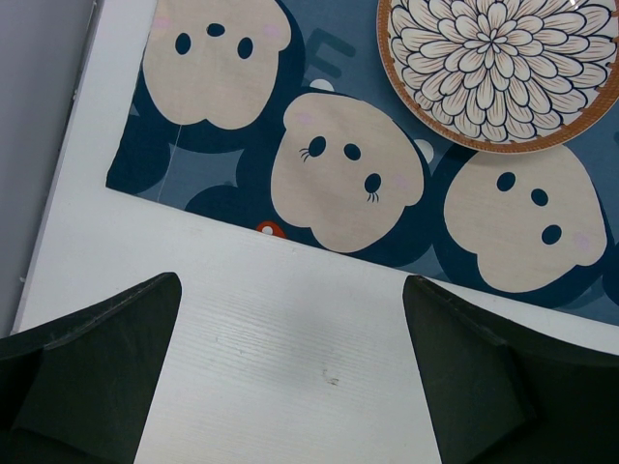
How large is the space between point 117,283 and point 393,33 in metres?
0.32

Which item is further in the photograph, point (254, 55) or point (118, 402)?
point (254, 55)

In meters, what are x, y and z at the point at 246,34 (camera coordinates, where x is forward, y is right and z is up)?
(0.331, -0.053, 0.180)

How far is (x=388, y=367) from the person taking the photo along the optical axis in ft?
1.07

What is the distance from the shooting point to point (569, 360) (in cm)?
6.4

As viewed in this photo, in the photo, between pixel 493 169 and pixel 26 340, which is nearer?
pixel 26 340

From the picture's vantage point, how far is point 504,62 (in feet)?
1.05

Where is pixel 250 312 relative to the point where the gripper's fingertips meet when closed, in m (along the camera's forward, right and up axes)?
(0.181, -0.043, -0.048)

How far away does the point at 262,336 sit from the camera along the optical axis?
0.33 metres

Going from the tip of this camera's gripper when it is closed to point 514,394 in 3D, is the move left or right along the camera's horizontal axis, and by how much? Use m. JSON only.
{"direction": "right", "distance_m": 0.045}

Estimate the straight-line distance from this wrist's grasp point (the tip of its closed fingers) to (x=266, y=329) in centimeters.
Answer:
19.3

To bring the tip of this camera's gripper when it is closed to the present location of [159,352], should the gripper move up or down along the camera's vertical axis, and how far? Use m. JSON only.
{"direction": "down", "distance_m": 0.022}

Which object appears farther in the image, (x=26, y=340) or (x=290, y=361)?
(x=290, y=361)

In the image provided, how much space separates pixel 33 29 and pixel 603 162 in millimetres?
504

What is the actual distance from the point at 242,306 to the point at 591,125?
0.32 meters

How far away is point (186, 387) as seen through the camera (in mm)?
331

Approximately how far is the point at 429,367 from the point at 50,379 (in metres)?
0.10

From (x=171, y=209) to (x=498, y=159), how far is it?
0.29 m

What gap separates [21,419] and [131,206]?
0.29 meters

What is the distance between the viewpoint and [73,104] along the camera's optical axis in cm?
37.3

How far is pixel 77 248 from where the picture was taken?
0.34 m

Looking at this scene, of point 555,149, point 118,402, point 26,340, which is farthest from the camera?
point 555,149

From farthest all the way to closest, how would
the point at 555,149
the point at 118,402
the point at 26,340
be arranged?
1. the point at 555,149
2. the point at 118,402
3. the point at 26,340

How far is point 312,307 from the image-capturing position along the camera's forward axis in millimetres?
328

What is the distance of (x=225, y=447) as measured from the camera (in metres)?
0.33

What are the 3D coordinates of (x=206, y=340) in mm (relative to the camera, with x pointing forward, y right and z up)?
(331, -87, -90)

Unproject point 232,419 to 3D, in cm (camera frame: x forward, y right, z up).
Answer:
(33.0, -6.4, -15.9)
